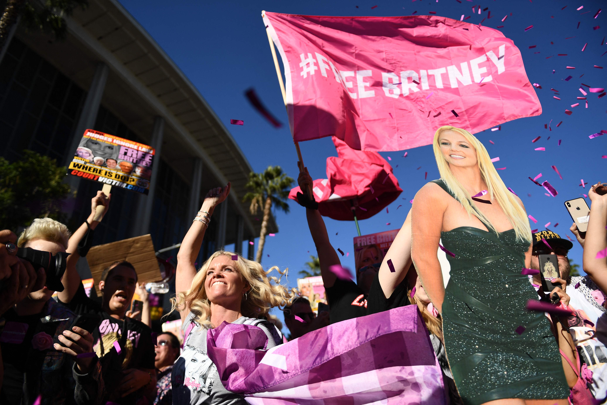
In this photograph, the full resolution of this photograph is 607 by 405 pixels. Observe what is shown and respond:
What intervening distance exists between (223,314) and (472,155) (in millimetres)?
1914

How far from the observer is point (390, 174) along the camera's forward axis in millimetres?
5223

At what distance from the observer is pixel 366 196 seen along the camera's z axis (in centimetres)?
493

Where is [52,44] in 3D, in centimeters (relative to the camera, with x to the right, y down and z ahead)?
(-1301, -816, 1931)

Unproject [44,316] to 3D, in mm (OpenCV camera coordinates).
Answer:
(-1683, 739, 2422)

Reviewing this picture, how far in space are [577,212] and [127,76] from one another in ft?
81.8

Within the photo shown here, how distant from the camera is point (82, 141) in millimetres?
4801

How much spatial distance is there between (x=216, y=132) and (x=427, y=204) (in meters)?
29.0

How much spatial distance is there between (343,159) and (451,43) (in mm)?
1870

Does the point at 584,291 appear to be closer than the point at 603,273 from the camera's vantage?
No

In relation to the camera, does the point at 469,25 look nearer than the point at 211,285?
No

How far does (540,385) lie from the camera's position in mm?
1587

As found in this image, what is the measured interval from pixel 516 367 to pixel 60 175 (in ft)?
51.1

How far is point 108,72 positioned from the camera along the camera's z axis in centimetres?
2159

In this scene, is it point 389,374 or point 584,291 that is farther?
point 584,291

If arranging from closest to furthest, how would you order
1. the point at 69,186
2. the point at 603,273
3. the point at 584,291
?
the point at 603,273 < the point at 584,291 < the point at 69,186

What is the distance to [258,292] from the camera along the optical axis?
2.79 meters

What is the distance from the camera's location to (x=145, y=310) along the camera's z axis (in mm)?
5016

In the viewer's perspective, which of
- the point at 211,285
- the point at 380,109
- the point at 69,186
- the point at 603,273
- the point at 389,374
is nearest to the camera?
the point at 389,374

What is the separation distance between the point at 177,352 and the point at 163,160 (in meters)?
26.9

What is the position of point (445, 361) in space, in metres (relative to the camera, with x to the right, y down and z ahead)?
(0.79, 0.89, 2.09)

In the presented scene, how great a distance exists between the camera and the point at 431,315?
2182 mm

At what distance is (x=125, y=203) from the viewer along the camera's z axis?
23.4m
